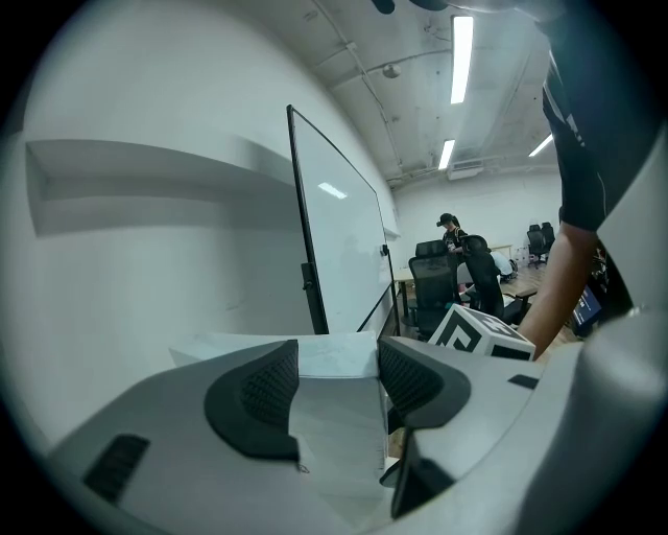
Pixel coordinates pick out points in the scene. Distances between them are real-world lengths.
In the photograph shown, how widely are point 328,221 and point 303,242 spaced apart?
0.369 m

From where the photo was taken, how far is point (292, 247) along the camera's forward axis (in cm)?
78.6

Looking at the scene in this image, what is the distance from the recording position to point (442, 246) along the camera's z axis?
1.400 meters

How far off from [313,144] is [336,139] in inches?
38.79

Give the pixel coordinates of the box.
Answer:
[337,359]

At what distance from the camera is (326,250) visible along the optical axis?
1.613ft

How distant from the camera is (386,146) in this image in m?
2.442

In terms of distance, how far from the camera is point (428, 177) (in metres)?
3.363

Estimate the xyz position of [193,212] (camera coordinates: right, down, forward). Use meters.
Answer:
(-0.458, -0.164, 0.394)

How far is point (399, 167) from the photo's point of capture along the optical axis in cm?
309.9

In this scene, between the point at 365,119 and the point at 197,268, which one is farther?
the point at 365,119

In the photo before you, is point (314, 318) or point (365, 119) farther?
point (365, 119)

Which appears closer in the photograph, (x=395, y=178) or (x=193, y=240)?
(x=193, y=240)

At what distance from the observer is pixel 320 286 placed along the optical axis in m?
0.438

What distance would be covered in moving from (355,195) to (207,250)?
75.2 cm

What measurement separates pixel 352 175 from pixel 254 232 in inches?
25.40

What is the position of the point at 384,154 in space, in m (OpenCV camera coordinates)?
(0.970, -2.154, 2.665)

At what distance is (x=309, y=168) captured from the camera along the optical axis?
18.41 inches
